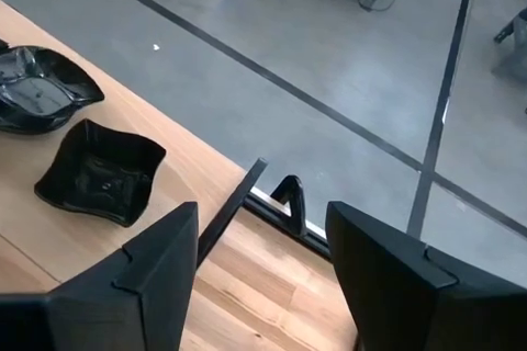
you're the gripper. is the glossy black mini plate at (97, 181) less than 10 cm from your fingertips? nope
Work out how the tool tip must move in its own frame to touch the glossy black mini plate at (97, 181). 13.8 cm left, 8.5 cm down, 20.4 cm forward
